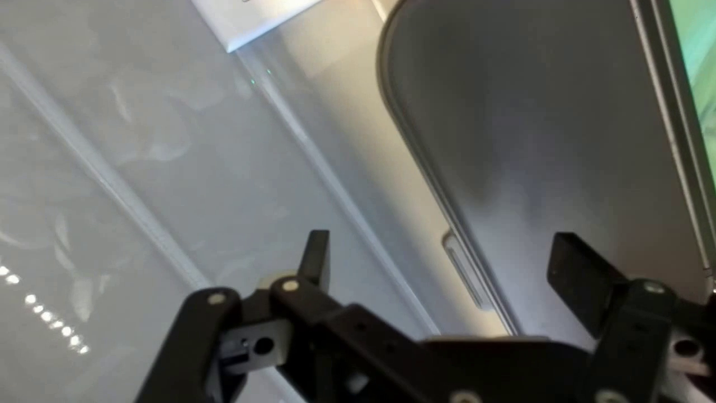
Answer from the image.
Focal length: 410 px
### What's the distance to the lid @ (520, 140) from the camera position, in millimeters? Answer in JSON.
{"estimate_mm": 178}

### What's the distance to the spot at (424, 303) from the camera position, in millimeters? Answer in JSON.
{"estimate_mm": 316}

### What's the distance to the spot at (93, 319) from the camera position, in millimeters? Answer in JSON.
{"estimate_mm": 224}

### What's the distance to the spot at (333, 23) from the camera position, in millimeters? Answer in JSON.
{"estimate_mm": 276}

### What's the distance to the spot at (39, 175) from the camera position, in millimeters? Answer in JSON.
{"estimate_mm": 211}

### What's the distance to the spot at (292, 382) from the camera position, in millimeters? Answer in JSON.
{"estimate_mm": 111}

